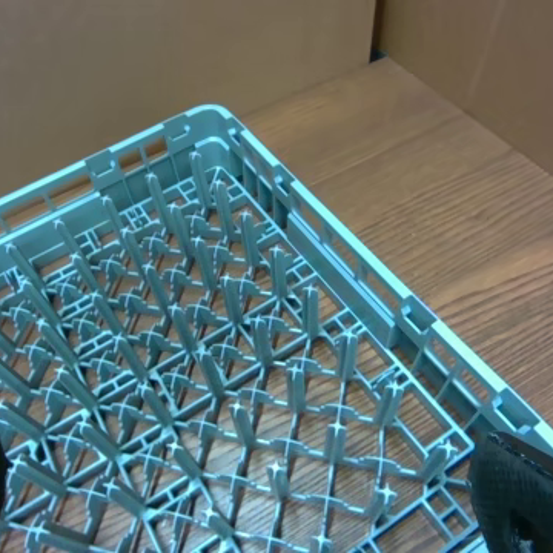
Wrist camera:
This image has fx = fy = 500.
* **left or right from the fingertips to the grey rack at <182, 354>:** left
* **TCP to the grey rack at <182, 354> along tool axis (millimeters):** 337
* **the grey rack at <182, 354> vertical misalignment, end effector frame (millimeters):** down: 201
